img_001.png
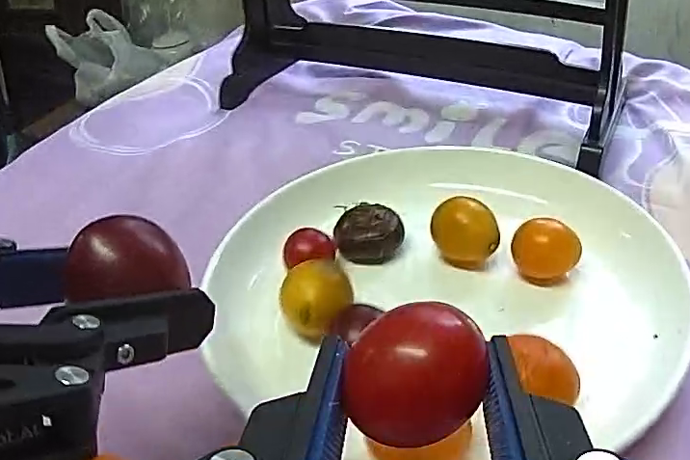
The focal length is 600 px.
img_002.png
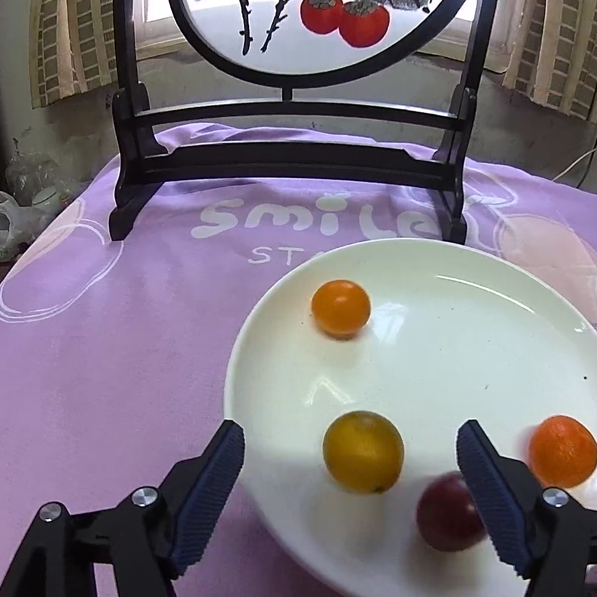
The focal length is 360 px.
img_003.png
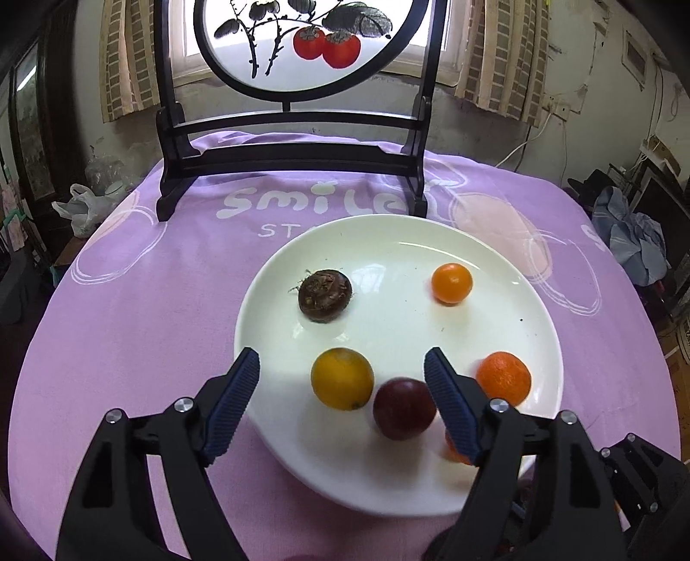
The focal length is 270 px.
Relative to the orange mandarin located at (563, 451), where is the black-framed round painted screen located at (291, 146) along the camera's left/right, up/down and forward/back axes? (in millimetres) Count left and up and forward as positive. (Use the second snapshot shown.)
169, 251, 164
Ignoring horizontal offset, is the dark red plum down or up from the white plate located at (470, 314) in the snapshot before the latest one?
down
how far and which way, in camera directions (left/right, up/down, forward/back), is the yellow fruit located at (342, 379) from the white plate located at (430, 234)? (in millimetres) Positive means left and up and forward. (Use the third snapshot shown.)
90, -103, -112
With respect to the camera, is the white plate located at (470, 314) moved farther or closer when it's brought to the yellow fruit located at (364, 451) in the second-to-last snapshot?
closer
